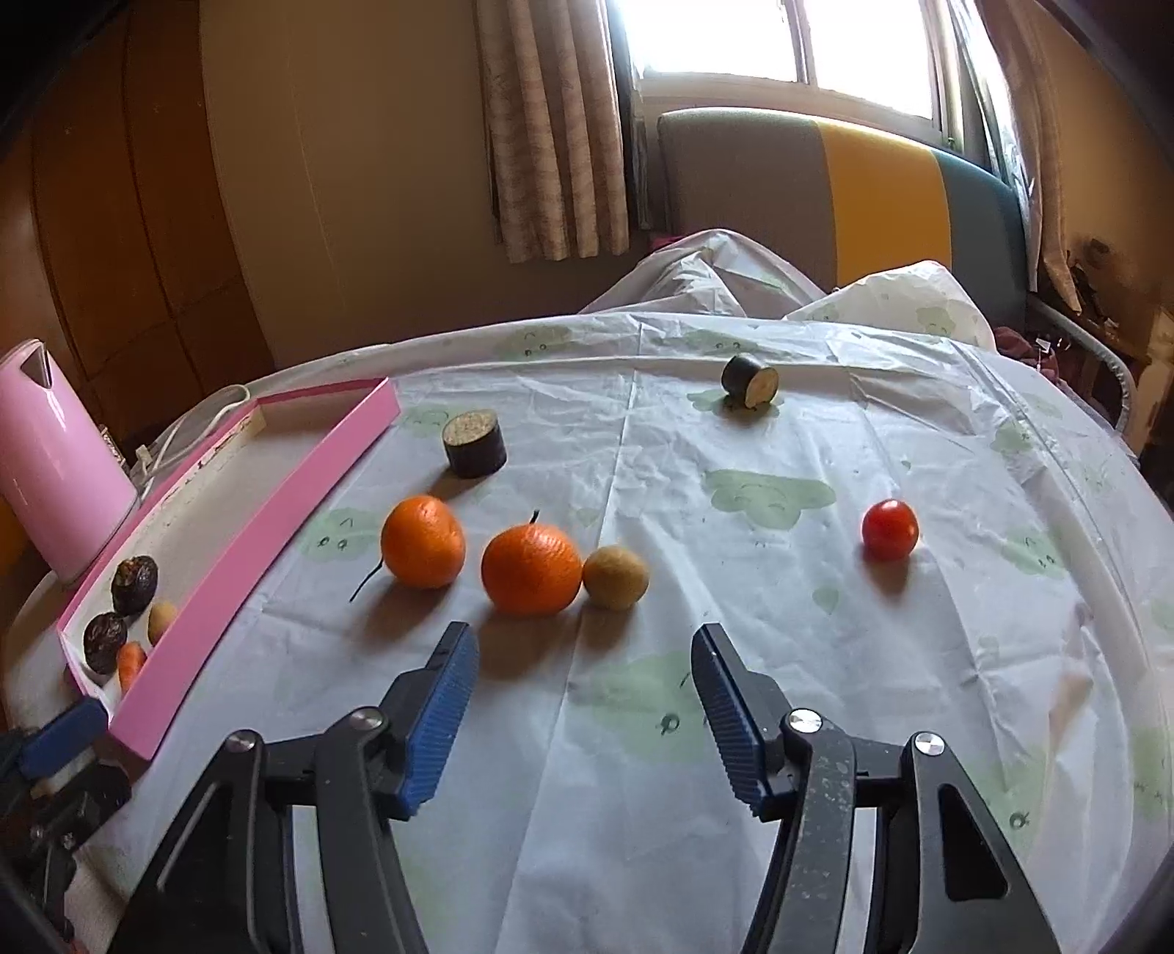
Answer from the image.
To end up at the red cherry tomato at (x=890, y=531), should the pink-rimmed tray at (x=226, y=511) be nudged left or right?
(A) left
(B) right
B
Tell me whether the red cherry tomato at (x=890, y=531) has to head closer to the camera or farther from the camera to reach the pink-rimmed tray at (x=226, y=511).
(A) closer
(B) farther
B
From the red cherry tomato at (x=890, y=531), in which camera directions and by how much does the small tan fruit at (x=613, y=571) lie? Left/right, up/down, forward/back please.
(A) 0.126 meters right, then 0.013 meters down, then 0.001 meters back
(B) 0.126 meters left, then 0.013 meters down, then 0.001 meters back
B
